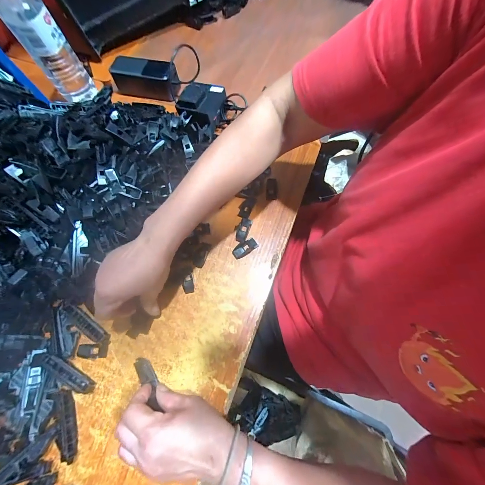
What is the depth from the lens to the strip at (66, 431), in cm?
29.9
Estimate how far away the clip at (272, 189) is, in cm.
41.1
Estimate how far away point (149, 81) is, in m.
0.45
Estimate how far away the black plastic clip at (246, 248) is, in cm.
37.7
